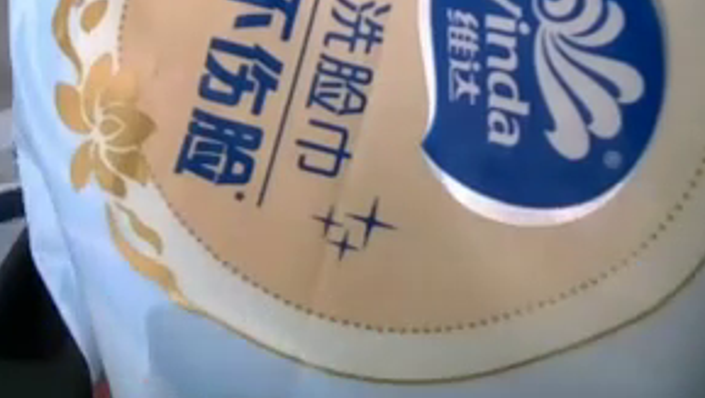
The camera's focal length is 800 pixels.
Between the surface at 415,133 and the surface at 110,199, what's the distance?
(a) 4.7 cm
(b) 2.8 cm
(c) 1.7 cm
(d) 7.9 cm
b
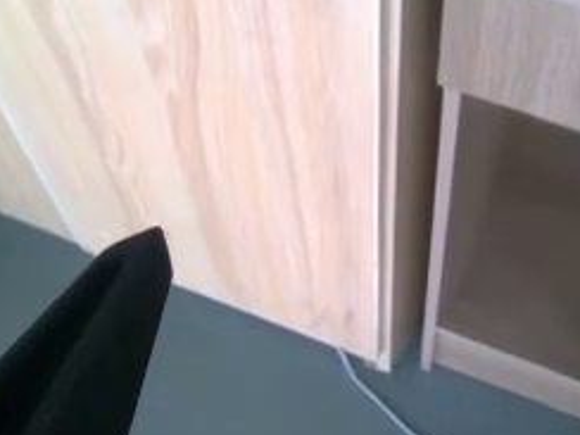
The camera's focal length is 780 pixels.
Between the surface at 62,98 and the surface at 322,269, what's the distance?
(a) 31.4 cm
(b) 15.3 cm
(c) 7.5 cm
a
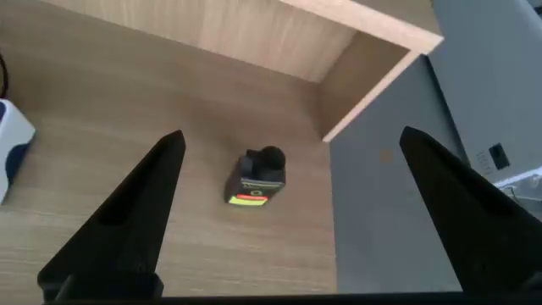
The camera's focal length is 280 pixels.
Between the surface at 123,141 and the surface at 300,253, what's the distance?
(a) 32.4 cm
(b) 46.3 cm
a
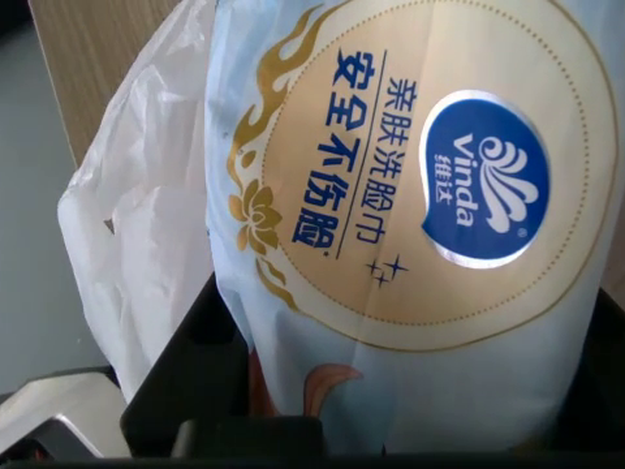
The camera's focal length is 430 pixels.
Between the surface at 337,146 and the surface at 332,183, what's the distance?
0.6 cm
